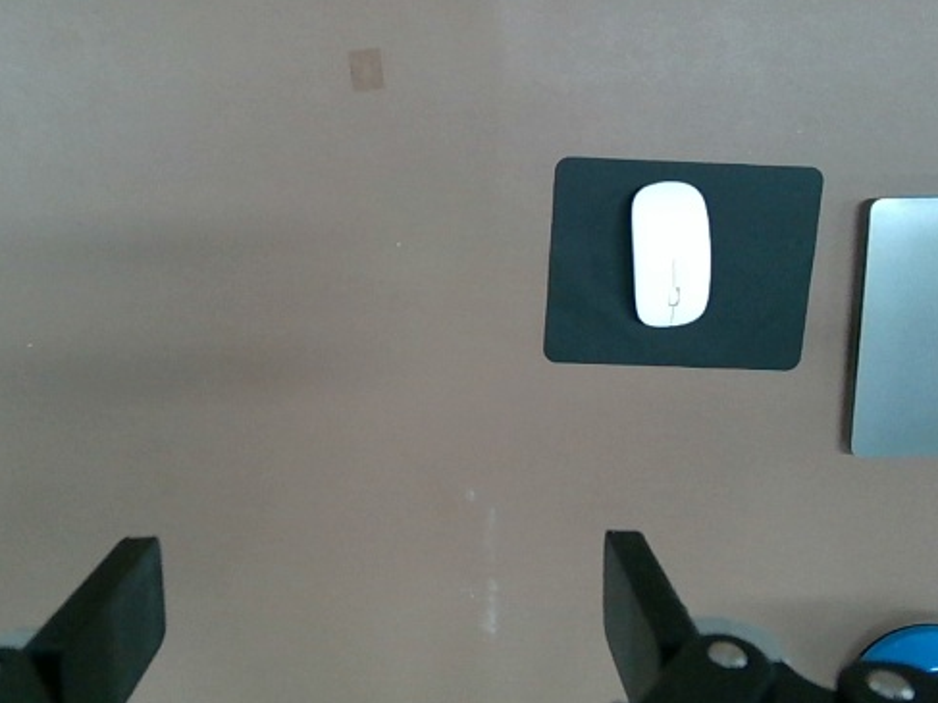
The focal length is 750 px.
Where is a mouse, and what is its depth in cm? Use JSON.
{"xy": [669, 218], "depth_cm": 56.5}
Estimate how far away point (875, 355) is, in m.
0.595
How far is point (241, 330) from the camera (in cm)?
59.7
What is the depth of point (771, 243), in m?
0.582
